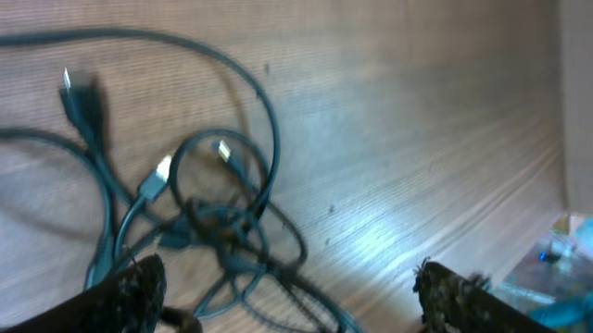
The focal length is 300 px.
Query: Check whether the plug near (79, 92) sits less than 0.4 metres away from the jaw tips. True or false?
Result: true
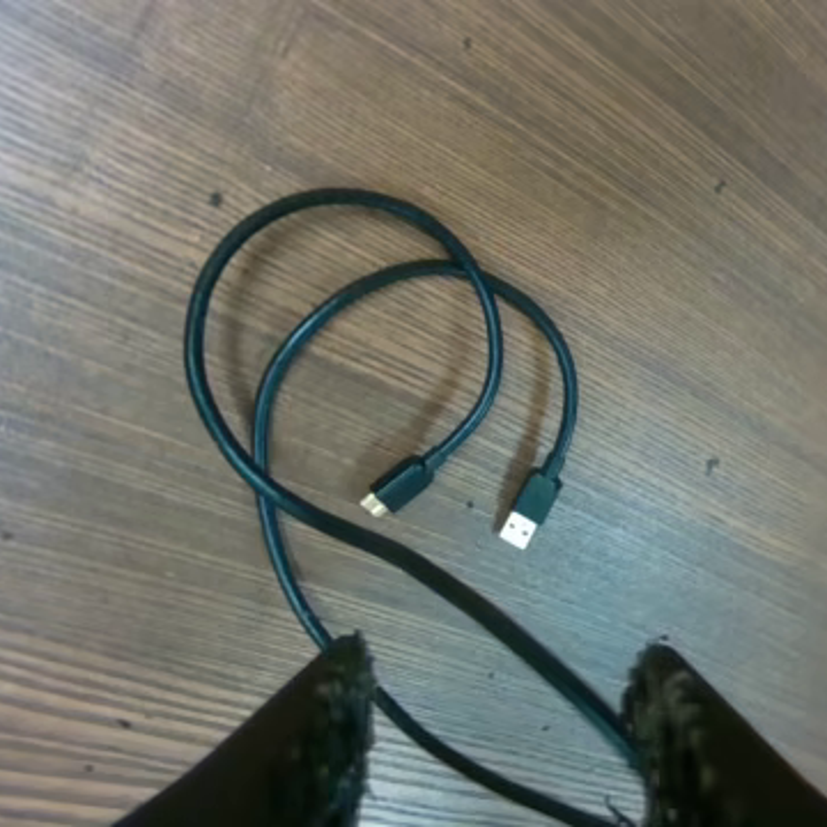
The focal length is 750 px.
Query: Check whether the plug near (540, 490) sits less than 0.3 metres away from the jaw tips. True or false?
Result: true
